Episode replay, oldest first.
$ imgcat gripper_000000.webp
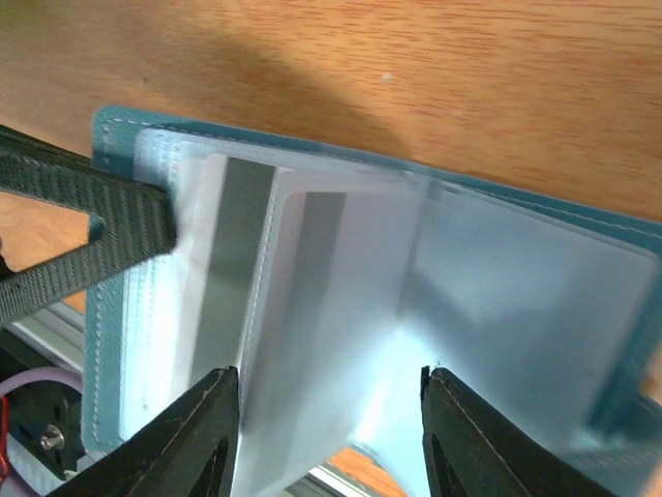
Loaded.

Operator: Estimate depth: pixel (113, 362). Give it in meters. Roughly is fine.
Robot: 0.12 meters
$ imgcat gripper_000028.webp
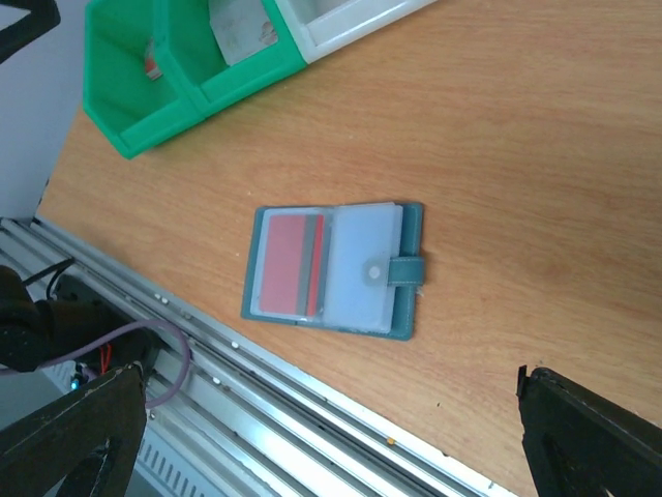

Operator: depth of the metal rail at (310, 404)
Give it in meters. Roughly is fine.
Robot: 0.33 meters
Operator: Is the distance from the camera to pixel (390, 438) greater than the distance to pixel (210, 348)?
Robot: No
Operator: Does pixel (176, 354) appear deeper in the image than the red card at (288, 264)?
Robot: Yes
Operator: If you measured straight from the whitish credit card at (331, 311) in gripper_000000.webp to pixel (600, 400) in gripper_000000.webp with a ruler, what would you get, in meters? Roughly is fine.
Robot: 0.07 meters
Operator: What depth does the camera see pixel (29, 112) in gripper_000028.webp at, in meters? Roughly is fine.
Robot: 0.60 meters
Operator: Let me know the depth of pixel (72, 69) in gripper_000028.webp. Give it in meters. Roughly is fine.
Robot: 0.62 meters
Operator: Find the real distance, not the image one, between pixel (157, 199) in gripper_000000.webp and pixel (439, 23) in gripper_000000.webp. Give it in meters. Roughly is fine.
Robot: 0.09 meters
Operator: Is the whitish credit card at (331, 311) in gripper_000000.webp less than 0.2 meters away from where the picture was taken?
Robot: Yes
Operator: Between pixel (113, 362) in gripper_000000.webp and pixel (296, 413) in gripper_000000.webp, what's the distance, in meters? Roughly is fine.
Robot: 0.06 meters
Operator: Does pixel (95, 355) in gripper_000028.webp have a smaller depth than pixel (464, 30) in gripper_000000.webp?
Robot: No
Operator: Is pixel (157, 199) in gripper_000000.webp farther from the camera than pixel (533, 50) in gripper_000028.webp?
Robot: No
